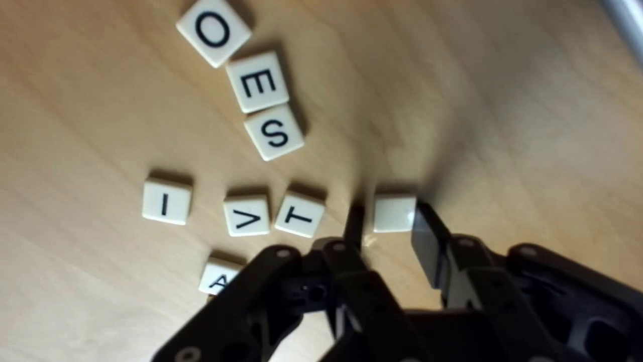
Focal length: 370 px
How far back from the lens is the blank-faced tile located at [393, 213]?
Answer:
6.6 in
How far back from the lens is the surface at [626, 228]?
Answer:
7.1 in
How far back from the lens is the surface at [34, 336]?
Answer:
7.4 in
